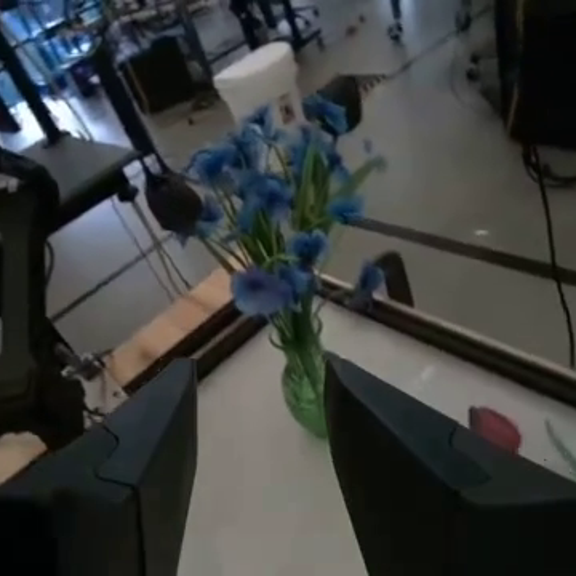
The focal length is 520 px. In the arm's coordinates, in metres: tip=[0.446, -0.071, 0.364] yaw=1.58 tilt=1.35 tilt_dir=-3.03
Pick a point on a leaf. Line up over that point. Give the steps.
Leaf: pixel (565, 453)
Where the gripper would land: below the image
Error right in the image ≈ 0.143 m
Error up in the image ≈ 0.198 m
Image right, in the arm's axes = (cos(yaw), sin(yaw)) = (cos(1.58), sin(1.58)) = (-0.009, 1.000)
Image up, in the arm's axes = (-sin(yaw), cos(yaw)) = (-1.000, -0.009)
Move = error right × image right + error up × image up = 0.143 × (-0.009, 1.000) + 0.198 × (-1.000, -0.009) = (-0.199, 0.141) m
Goal = tip + move = (0.446, -0.071) + (-0.199, 0.141) = (0.247, 0.070) m
Length of the move = √((-0.199)² + 0.141²) = 0.244 m
Lined up before the move (within 0.02 m)? 0.244 ≥ 0.02, so no
